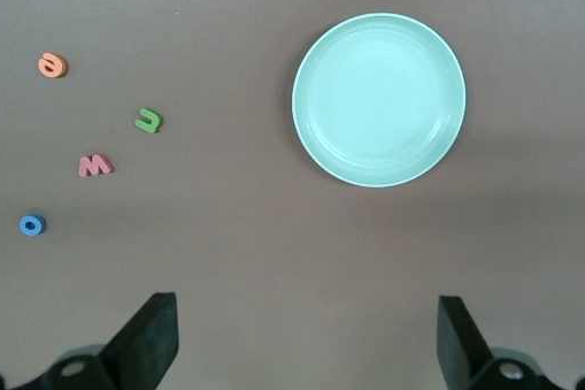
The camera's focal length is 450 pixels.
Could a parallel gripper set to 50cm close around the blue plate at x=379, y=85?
yes
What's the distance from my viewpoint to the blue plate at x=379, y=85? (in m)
0.520
